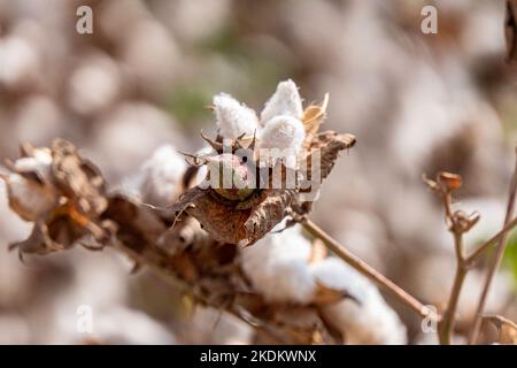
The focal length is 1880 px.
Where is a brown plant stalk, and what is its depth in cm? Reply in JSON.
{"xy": [368, 270], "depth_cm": 84.2}
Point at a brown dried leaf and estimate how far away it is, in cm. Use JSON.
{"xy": [233, 216], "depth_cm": 77.1}
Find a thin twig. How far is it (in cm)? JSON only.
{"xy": [458, 275], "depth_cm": 85.8}
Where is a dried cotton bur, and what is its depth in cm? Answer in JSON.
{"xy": [261, 166], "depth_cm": 78.1}
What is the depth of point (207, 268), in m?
0.910
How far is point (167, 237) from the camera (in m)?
0.900
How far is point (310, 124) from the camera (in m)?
0.820
